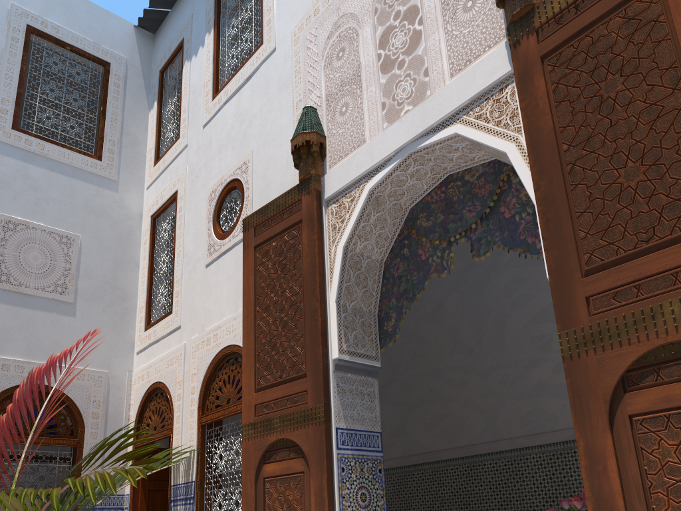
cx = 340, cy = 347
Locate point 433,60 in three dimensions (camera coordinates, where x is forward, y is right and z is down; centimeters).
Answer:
(239, 38, -117)

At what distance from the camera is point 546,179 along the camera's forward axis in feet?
5.93

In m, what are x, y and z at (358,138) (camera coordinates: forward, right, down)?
(2.69, 0.08, -0.96)

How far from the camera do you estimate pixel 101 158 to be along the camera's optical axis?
4.64 m

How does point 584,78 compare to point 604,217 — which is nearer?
point 604,217

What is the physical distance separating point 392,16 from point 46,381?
309 cm

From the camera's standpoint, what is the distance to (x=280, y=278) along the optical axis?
9.36 ft

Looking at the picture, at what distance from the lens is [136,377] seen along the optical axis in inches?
169

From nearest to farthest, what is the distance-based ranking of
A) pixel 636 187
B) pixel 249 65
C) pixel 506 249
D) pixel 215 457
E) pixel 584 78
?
pixel 636 187 → pixel 584 78 → pixel 215 457 → pixel 249 65 → pixel 506 249

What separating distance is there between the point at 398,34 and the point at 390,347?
3.33 m

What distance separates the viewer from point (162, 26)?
204 inches

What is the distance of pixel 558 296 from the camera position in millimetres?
1712

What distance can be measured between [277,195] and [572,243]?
1.86 meters

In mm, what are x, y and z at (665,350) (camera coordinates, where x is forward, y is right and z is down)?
(1475, 823, 7)

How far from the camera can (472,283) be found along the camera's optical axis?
4.98 metres

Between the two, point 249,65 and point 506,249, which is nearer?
point 249,65

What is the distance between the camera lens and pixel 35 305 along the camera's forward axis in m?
4.02

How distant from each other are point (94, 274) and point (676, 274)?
395cm

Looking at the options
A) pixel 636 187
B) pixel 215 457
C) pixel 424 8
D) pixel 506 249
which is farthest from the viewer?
pixel 506 249

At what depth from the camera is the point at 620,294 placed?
1.58 meters

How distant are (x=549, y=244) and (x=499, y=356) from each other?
2.98 m

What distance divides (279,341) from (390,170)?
3.03ft

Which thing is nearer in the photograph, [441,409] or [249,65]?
[249,65]
